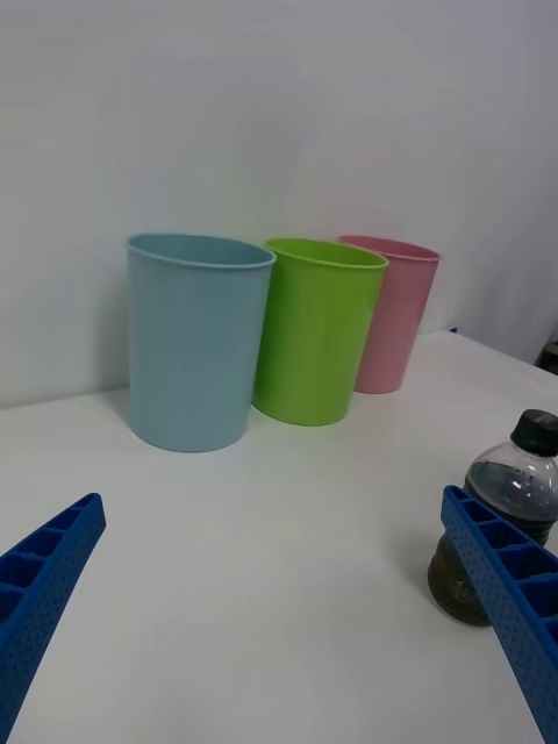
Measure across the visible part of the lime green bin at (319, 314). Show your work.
True span ≈ 25.2 cm
Edge pixels: (302, 424), (328, 241)
Span in pixels = √((328 - 302)² + (424 - 241)²) = 185 px
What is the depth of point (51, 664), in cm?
28.0
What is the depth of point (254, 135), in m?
0.56
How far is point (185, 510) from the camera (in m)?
0.42
